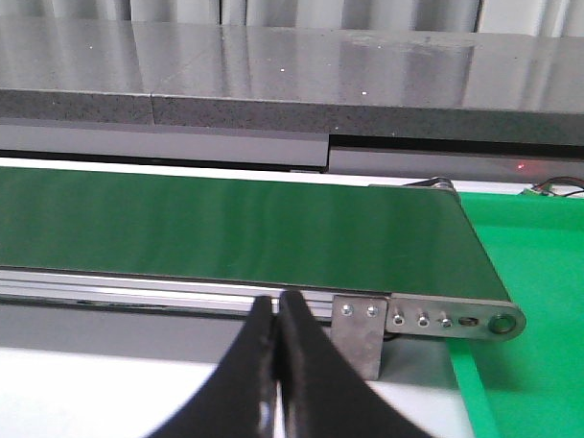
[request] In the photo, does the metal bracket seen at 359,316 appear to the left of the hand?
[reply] no
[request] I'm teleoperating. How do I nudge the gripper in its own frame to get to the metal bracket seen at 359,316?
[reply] right 4.9 cm, down 10.3 cm, forward 15.7 cm
